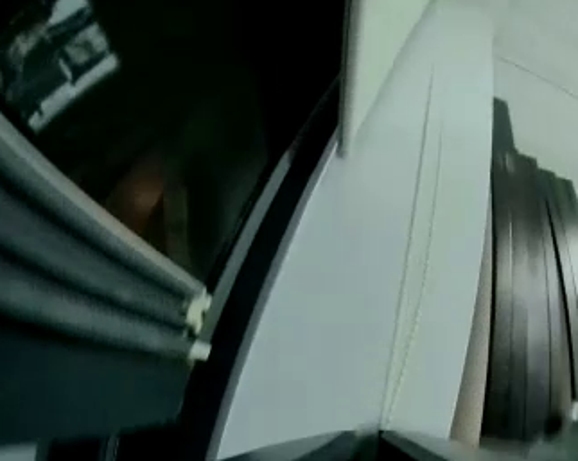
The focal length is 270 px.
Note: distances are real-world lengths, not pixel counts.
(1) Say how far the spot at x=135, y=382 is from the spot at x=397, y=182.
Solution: 37.5 centimetres.
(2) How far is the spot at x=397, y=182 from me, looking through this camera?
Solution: 36.4 centimetres.
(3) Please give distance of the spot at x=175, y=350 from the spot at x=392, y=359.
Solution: 21.4 centimetres.
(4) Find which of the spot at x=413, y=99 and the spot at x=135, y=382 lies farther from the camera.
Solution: The spot at x=413, y=99.
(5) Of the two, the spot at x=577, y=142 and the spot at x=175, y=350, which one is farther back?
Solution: The spot at x=577, y=142.
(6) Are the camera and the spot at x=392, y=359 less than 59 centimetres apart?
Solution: Yes.
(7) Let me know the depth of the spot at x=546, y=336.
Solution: 35.8 centimetres.
